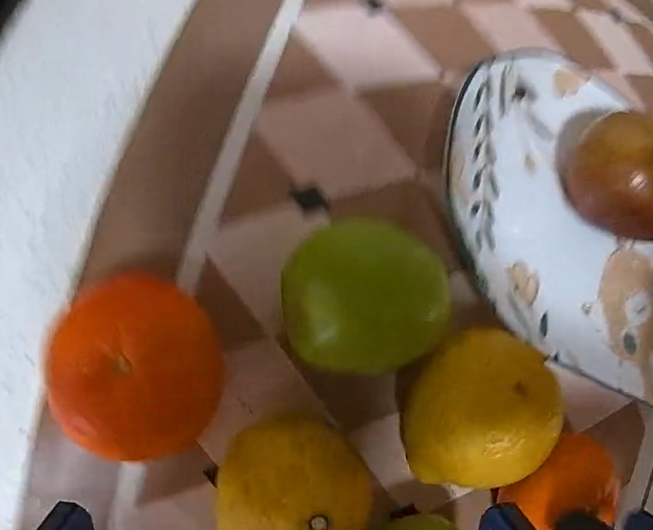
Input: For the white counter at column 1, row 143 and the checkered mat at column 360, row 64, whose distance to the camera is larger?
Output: The checkered mat.
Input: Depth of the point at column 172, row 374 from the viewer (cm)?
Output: 14.2 centimetres.
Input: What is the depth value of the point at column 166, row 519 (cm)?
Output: 17.4 centimetres.
